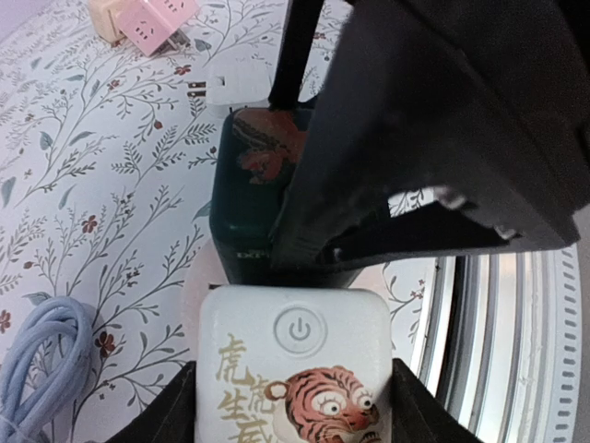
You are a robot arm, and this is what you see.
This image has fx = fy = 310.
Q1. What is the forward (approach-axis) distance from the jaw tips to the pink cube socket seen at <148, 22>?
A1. Close to 9.7 inches.

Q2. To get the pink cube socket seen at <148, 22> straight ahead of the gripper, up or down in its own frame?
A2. The gripper should go up.

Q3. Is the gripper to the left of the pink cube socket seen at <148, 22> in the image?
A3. no

